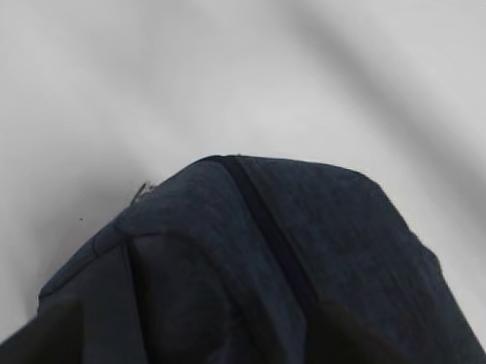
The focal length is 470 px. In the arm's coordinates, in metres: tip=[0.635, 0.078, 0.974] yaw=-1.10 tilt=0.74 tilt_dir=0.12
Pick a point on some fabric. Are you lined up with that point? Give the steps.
Fabric: at (263, 261)
Where the gripper would land, going straight down: (139, 330)
Error right in the image ≈ 0.030 m
Error up in the image ≈ 0.021 m
Image right, in the arm's axes = (cos(yaw), sin(yaw)) = (cos(-1.10), sin(-1.10)) = (0.454, -0.891)
Image up, in the arm's axes = (-sin(yaw), cos(yaw)) = (0.891, 0.454)
Move = error right × image right + error up × image up = 0.030 × (0.454, -0.891) + 0.021 × (0.891, 0.454) = (0.032, -0.017) m
Target = tip + move = (0.635, 0.078) + (0.032, -0.017) = (0.667, 0.061) m
Length of the move = √(0.032² + (-0.017)²) = 0.036 m
Lined up (within 0.02 m)? 0.036 ≥ 0.02, so no
